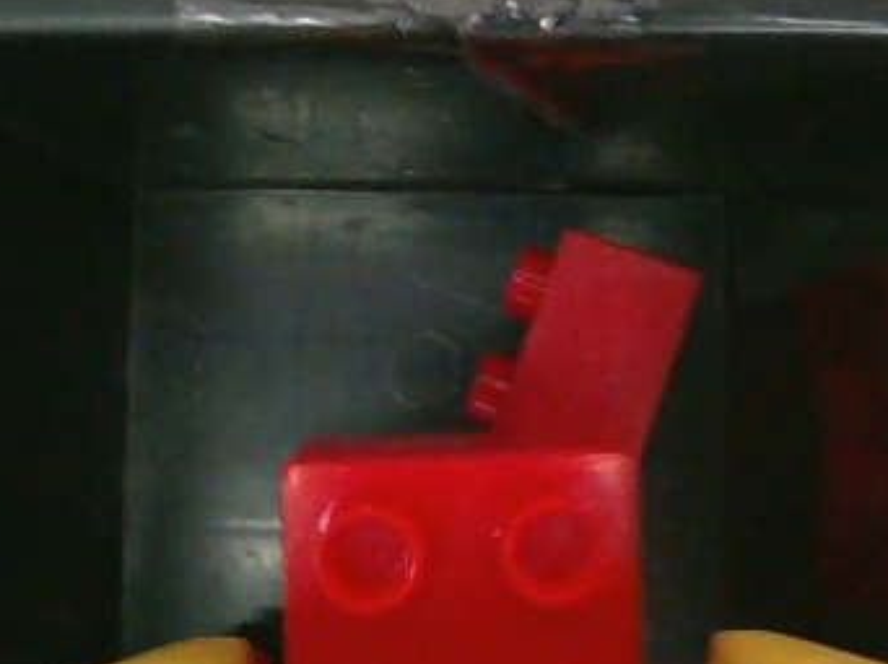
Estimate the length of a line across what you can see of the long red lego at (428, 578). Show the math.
True size ≈ 3.2 cm
Edge pixels: (284, 566), (641, 597)
Size in the image = √((641 − 284)² + (597 − 566)²) = 358 px
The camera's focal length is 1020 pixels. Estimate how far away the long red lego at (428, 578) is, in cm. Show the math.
Depth = focal length × true size ÷ size in the image = 1020 × 3.2 ÷ 358 = 9.1 cm
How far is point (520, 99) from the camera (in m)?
0.111
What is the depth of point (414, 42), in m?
0.095
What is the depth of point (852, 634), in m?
0.107
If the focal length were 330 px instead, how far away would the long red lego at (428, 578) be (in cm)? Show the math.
Depth = focal length × true size ÷ size in the image = 330 × 3.2 ÷ 358 = 2.9 cm
